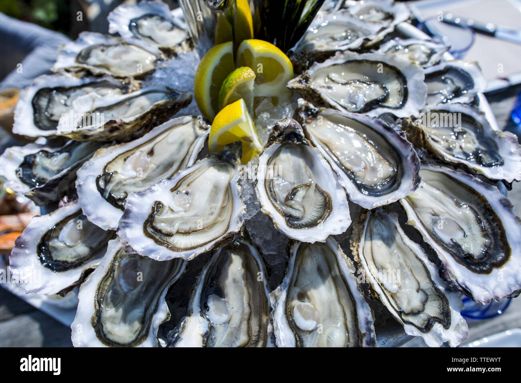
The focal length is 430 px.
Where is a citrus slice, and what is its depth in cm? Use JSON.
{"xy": [213, 77], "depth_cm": 32.2}
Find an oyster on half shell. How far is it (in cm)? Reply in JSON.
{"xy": [406, 280], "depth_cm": 28.2}
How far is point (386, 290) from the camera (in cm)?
27.4
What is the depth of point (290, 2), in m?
0.31
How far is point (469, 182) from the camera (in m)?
0.30
